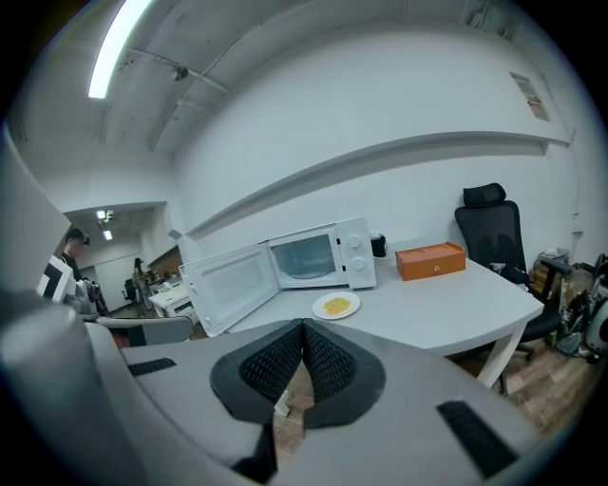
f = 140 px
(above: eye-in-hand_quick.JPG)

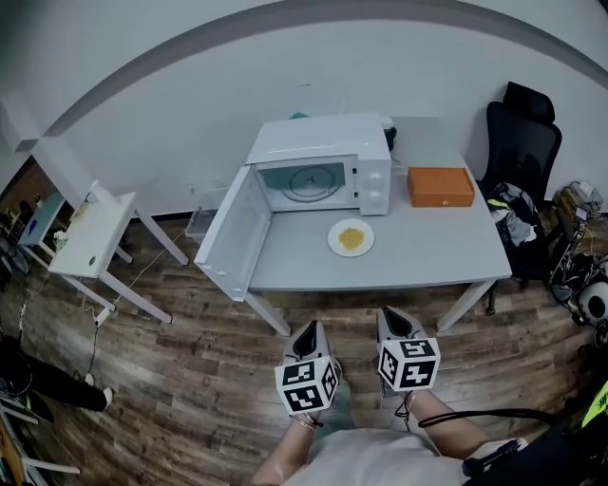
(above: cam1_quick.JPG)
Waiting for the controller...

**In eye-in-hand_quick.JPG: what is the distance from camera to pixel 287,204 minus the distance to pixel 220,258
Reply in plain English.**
36.2in more distance.

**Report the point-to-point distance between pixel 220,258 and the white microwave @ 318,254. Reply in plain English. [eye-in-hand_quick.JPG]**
About 21.7in.

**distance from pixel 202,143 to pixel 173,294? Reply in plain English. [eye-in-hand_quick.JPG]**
~79.8in

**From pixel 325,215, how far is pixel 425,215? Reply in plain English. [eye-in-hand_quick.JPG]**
32.5in or so.

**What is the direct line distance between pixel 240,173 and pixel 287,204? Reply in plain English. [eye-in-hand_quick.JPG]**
That's roughly 24.9in.

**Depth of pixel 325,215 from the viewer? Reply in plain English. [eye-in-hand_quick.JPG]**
The camera is 48.8in from pixel 325,215.

